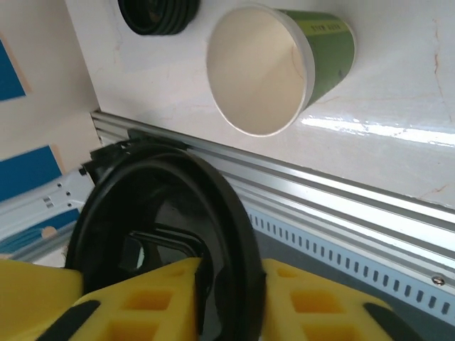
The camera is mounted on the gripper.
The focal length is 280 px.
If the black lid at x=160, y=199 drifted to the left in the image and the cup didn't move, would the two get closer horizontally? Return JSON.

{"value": "no"}

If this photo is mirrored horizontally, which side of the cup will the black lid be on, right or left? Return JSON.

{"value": "right"}

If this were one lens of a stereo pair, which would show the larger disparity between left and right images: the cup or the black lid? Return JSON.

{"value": "the black lid"}

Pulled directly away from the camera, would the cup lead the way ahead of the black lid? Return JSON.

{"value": "yes"}

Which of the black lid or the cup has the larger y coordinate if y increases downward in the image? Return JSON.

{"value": "the black lid"}

